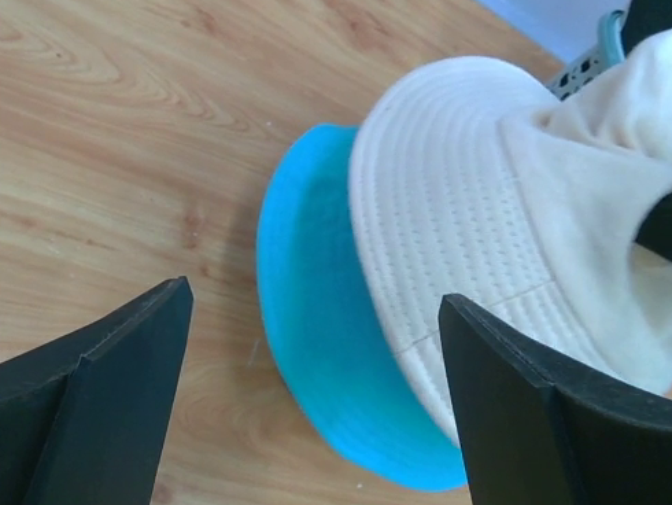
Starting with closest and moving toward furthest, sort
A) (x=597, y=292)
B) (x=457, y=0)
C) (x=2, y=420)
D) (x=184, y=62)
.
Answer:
1. (x=2, y=420)
2. (x=597, y=292)
3. (x=184, y=62)
4. (x=457, y=0)

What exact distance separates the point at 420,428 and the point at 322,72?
0.333m

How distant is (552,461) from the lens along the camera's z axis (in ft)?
0.265

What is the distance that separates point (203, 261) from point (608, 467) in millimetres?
332

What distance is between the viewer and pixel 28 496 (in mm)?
69

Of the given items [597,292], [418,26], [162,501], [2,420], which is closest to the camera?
[2,420]

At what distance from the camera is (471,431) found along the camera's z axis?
0.398 ft

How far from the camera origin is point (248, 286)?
15.19 inches

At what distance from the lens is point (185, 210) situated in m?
0.375

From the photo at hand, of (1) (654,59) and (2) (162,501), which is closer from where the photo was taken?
(1) (654,59)

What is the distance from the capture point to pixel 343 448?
28.1cm

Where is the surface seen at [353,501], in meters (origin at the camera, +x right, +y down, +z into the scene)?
(0.012, 0.176, 0.383)

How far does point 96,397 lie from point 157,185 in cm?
30.1

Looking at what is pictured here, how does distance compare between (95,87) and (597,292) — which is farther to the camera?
(95,87)

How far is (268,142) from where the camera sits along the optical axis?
0.430 metres

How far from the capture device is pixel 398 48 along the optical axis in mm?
552

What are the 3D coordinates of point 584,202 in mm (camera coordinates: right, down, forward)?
(85, -17, 184)

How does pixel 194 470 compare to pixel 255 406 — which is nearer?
pixel 194 470

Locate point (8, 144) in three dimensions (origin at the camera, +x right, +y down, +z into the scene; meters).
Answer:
(-0.205, -0.067, 0.323)

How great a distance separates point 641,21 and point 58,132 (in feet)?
1.498

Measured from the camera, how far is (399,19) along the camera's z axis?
567mm

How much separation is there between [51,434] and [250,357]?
0.301 metres

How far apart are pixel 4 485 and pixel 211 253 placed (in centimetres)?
31.9
